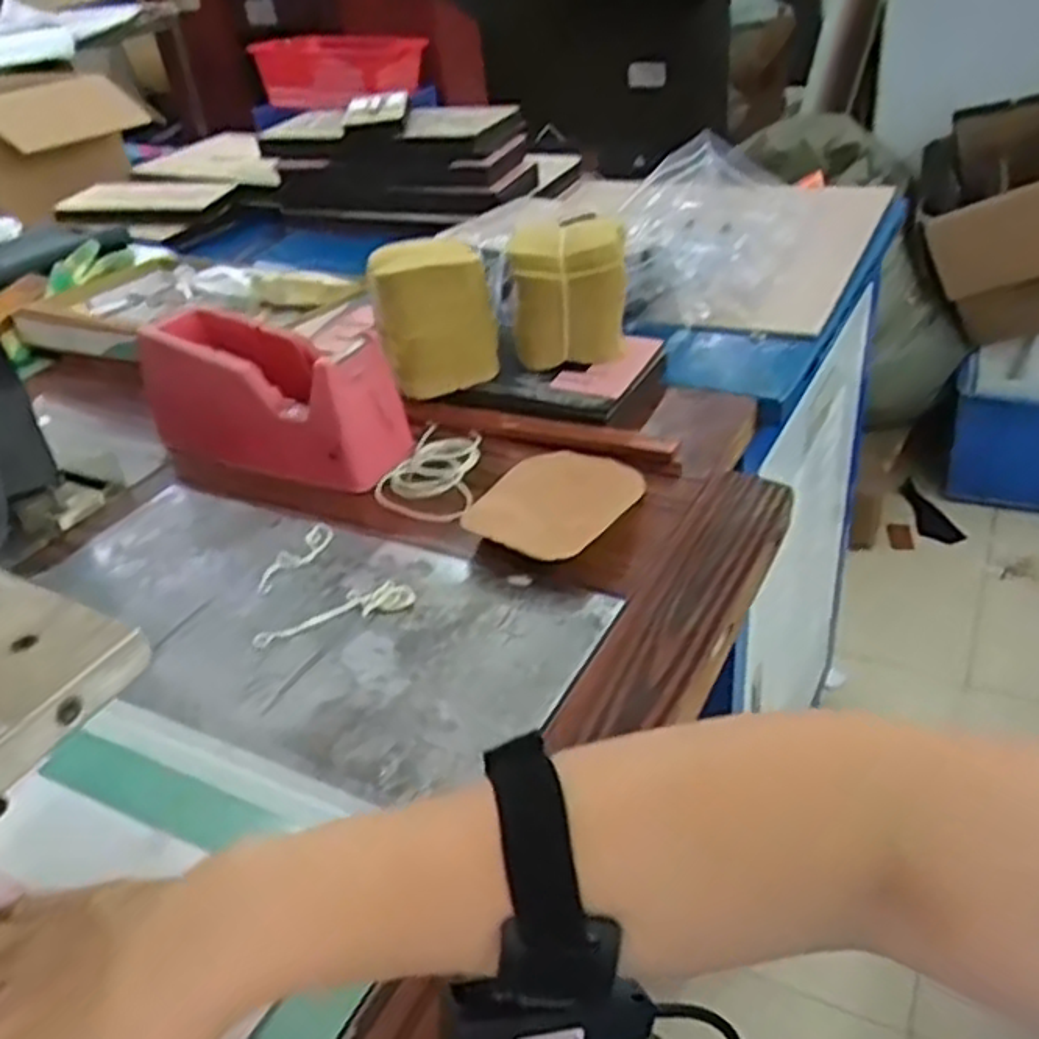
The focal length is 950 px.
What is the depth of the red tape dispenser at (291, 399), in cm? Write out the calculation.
Opposite edges: (141, 375), (408, 417)
Physical span ≈ 19.4 cm
Span in pixels = sqrt((408 - 141)^2 + (417 - 375)^2) = 270 px
Depth = focal length * physical span / span in pixels = 950 * 19.4 / 270 = 68.3 cm
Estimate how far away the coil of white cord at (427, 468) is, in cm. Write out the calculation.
Opposite edges: (373, 495), (473, 495)
Physical span ≈ 7.0 cm
Span in pixels = 473 - 373 = 100 px
Depth = focal length * physical span / span in pixels = 950 * 7.0 / 100 = 66.5 cm
